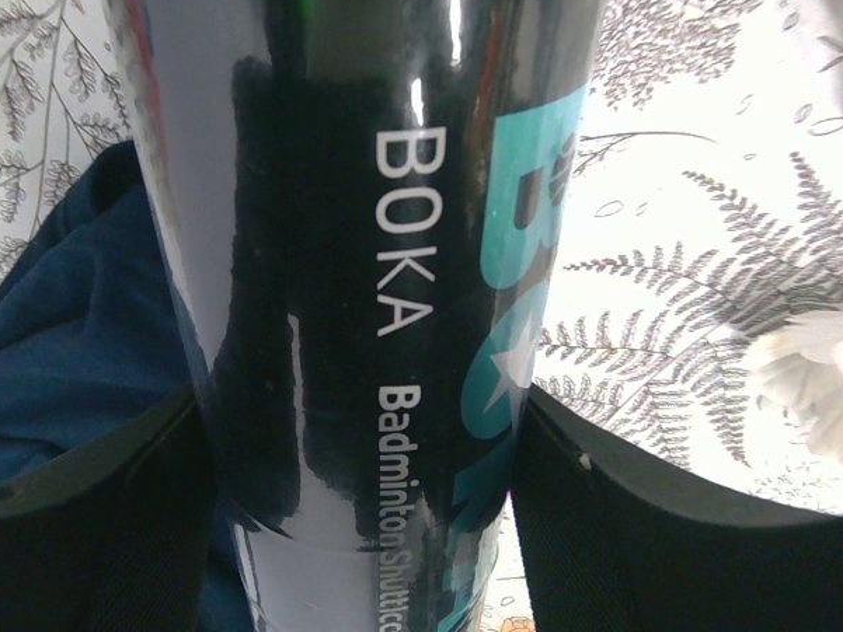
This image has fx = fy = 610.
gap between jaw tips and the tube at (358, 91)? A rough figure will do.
95 mm
